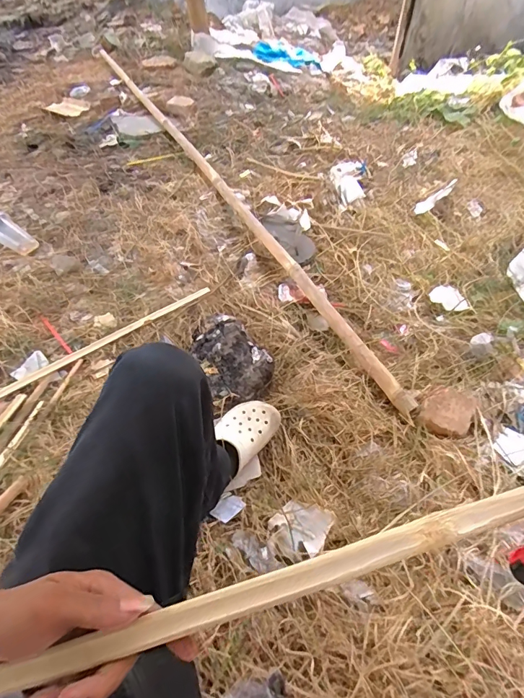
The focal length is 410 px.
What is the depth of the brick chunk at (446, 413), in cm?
87.4
